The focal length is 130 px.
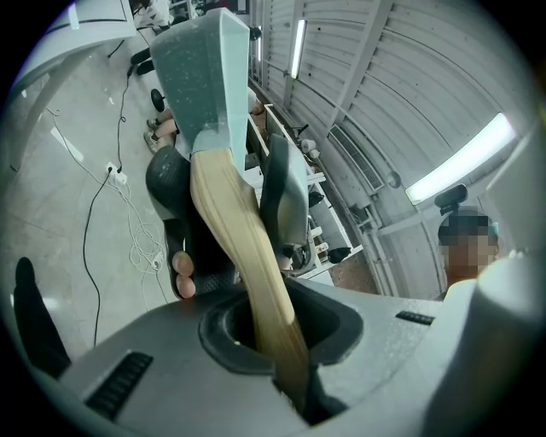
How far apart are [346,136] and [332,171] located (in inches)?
25.80

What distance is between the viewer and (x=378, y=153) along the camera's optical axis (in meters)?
1.476

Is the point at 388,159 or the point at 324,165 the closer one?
the point at 388,159

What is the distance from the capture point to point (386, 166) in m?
1.429

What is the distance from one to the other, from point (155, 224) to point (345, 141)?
2696 millimetres

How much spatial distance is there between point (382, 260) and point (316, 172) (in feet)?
5.499

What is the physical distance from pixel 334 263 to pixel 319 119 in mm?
2834

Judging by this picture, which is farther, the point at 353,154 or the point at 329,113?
the point at 329,113

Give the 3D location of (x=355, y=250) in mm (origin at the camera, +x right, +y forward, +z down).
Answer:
(859, 1236, 366)

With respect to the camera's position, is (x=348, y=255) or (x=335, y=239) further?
(x=335, y=239)

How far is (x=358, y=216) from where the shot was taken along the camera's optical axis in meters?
1.866

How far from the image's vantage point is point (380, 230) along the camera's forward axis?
162.5 centimetres

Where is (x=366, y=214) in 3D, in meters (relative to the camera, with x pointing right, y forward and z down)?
(1.366, 1.705, -0.028)

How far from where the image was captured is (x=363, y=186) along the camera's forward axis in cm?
165.9

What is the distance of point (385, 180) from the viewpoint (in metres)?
1.518

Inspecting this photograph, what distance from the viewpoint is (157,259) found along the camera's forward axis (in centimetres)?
88.0

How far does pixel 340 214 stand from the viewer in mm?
2093
